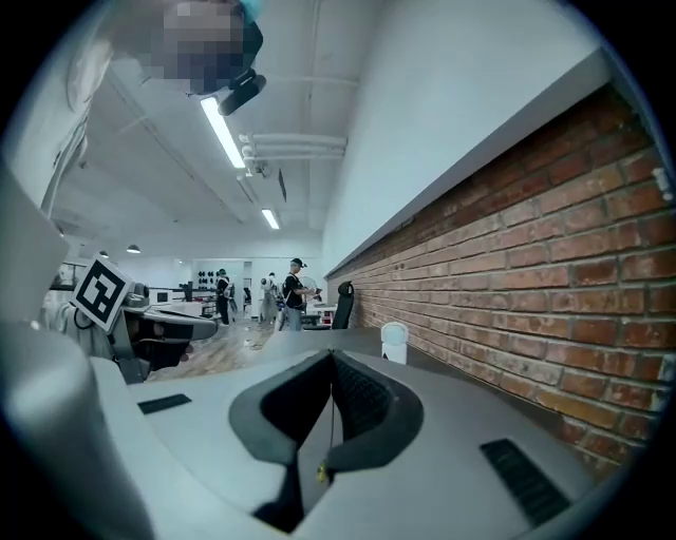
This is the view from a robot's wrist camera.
> Ranking the spot at (382, 247) and the spot at (259, 253) by distance from the camera, which comes out farther?
A. the spot at (259, 253)
B. the spot at (382, 247)
A
> which one closer to camera, the spot at (333, 276) or the spot at (450, 218)?
A. the spot at (450, 218)
B. the spot at (333, 276)
A
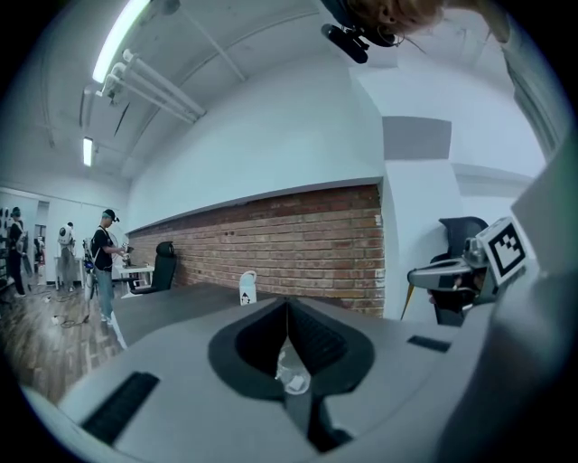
> Ranking the spot at (188, 264) and the spot at (231, 159) by distance from the camera, which comes out farther?
A. the spot at (188, 264)
B. the spot at (231, 159)
A
> which one closer to camera, the spot at (256, 210) or the spot at (309, 269)?
A. the spot at (309, 269)
B. the spot at (256, 210)
A
